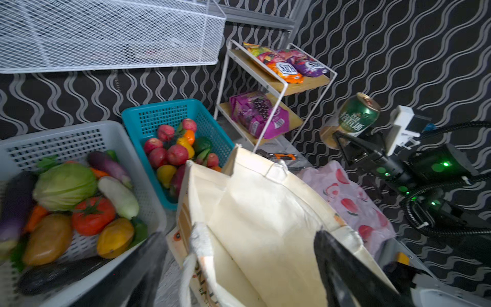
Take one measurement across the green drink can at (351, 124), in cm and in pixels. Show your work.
Physical size ≈ 6.2 cm
Opposite edges: (339, 109), (359, 133)
Apparent size = √((359 - 339)² + (133 - 109)²) = 31 px
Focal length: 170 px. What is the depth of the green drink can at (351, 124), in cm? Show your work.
Distance from the camera = focal length · physical size / apparent size = 170 · 6.2 / 31 = 34.0 cm
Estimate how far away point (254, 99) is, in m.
0.536
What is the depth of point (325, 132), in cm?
39.8
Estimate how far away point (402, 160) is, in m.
0.361
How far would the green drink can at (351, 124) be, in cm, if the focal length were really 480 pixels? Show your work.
Distance from the camera = focal length · physical size / apparent size = 480 · 6.2 / 31 = 96.0 cm
